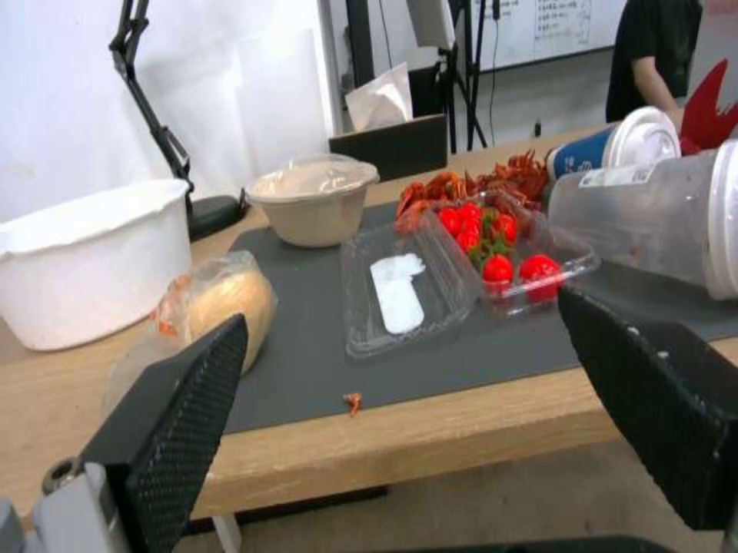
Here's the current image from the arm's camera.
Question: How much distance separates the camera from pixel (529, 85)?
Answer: 276.7 cm.

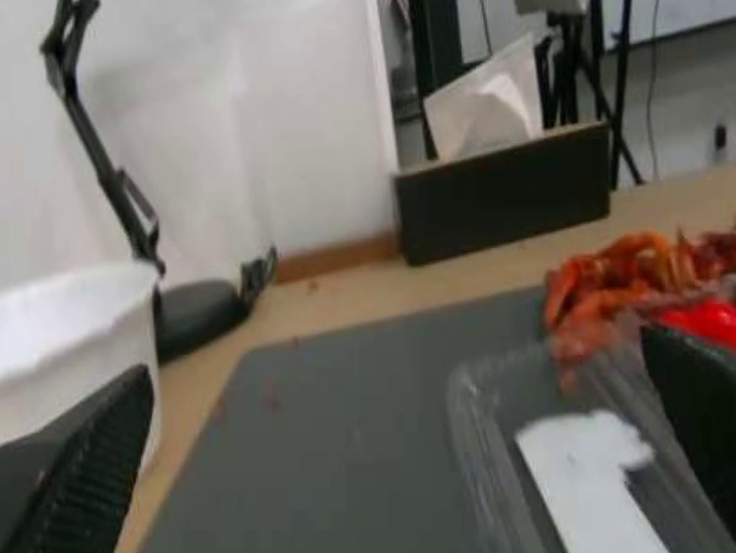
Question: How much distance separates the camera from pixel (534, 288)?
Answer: 51.9 cm.

